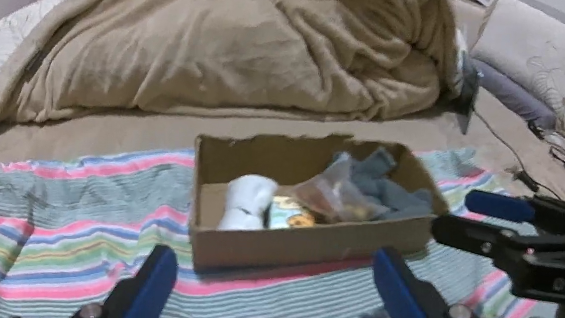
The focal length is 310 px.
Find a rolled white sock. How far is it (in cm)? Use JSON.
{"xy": [247, 201], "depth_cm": 29.1}
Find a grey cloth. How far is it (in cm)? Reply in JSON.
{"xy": [393, 184], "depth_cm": 31.4}
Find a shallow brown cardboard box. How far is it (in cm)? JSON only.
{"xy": [304, 244], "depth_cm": 25.8}
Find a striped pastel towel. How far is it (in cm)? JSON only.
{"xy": [75, 239], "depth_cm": 26.4}
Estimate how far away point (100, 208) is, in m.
0.310
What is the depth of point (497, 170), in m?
0.557
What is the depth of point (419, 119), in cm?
67.5
